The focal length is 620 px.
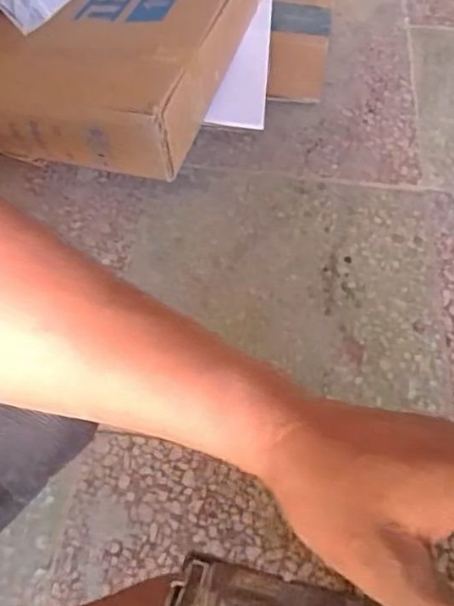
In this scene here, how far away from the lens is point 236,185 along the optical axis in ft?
2.888

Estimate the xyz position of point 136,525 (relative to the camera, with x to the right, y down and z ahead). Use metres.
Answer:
(-0.091, 0.218, 0.645)

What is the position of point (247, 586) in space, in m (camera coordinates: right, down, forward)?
(0.009, 0.136, 0.322)

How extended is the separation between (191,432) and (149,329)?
0.184 feet

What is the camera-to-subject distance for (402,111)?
0.978 meters

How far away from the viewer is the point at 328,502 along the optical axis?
29.4 cm

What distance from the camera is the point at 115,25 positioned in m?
0.859

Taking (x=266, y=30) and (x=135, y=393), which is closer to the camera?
(x=135, y=393)

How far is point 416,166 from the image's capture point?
0.912 m

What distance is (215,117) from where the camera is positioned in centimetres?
88.8

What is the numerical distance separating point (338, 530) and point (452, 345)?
52.3cm

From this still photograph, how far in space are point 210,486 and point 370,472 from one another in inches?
15.99

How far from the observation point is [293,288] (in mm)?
800

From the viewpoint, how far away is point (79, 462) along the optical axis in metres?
0.676

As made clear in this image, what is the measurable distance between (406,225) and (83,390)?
642 millimetres

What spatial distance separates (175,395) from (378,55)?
3.001 feet

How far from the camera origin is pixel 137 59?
796mm

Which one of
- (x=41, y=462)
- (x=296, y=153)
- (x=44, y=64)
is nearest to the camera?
(x=41, y=462)

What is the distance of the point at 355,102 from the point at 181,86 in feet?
1.129

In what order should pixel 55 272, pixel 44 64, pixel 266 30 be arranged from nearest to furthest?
pixel 55 272, pixel 44 64, pixel 266 30

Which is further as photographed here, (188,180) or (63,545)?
(188,180)

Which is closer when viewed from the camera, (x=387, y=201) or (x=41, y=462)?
(x=41, y=462)

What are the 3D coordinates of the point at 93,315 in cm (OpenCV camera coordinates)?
(-6.8, 0.6, 31.2)
